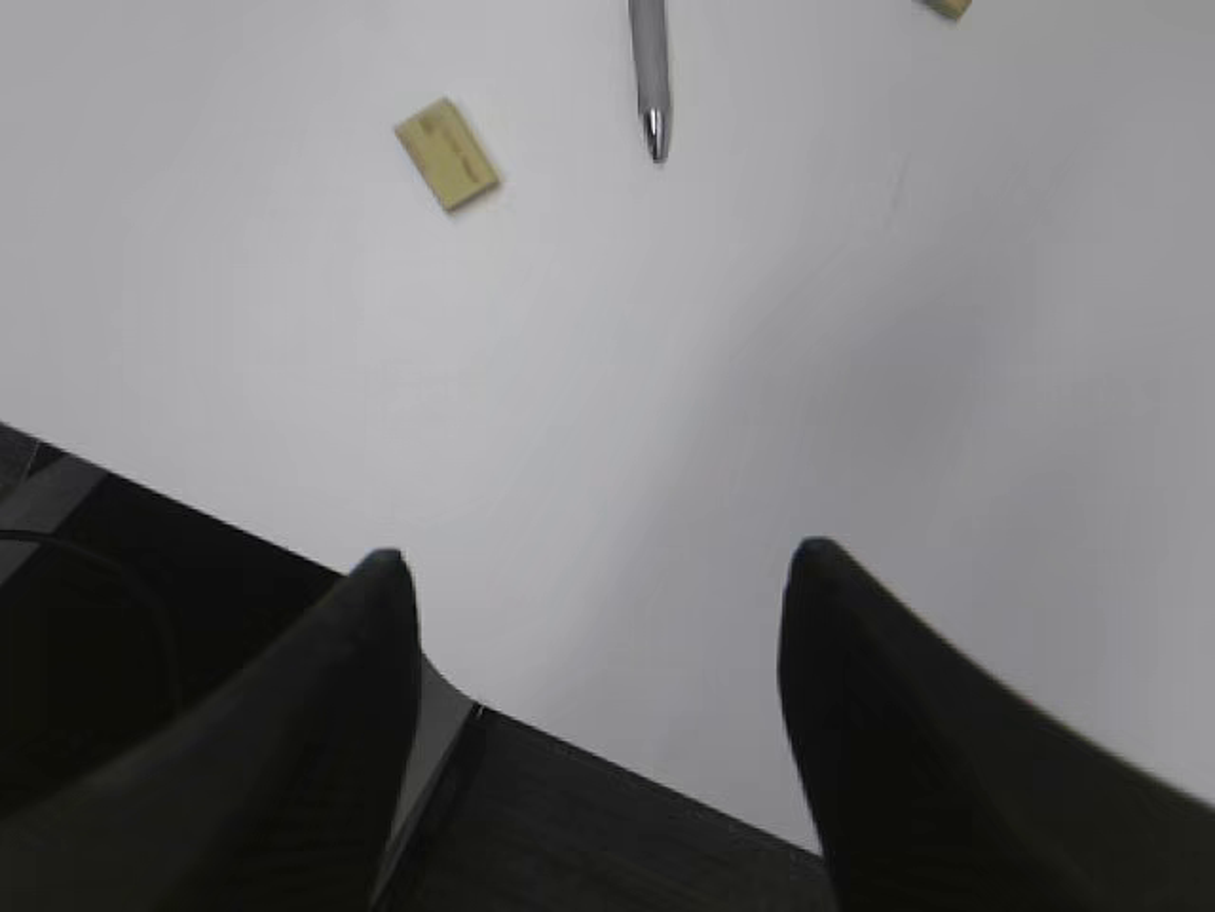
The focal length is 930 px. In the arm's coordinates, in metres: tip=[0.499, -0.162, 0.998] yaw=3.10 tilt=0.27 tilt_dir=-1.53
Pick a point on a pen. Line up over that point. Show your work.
Pen: at (652, 27)
Going straight down, the gripper lands at: (603, 396)
Error right in the picture: about 0.016 m
Error up in the picture: about 0.122 m
Picture right, in the arm's axes = (cos(yaw), sin(yaw)) = (cos(3.10), sin(3.10)) = (-0.999, 0.042)
Picture up, in the arm's axes = (-sin(yaw), cos(yaw)) = (-0.042, -0.999)
Move = error right * picture right + error up * picture up = 0.016 * (-0.999, 0.042) + 0.122 * (-0.042, -0.999) = (-0.021, -0.121) m
New position = tip + move = (0.499, -0.162) + (-0.021, -0.121) = (0.478, -0.283) m
Distance to move = sqrt((-0.021)^2 + (-0.121)^2) = 0.123 m
Lined up before the move (within 0.02 m)? 0.123 >= 0.02, so no
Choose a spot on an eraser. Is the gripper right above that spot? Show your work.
Eraser: at (437, 137)
Going straight down, the gripper lands at: (603, 396)
Error right in the picture: about -0.055 m
Error up in the picture: about 0.088 m
Picture right, in the arm's axes = (cos(yaw), sin(yaw)) = (cos(3.10), sin(3.10)) = (-0.999, 0.042)
Picture up, in the arm's axes = (-sin(yaw), cos(yaw)) = (-0.042, -0.999)
Move = error right * picture right + error up * picture up = -0.055 * (-0.999, 0.042) + 0.088 * (-0.042, -0.999) = (0.051, -0.090) m
New position = tip + move = (0.499, -0.162) + (0.051, -0.090) = (0.550, -0.252) m
Distance to move = sqrt(0.051^2 + (-0.090)^2) = 0.103 m
Lined up (within 0.02 m)? 0.103 >= 0.02, so no
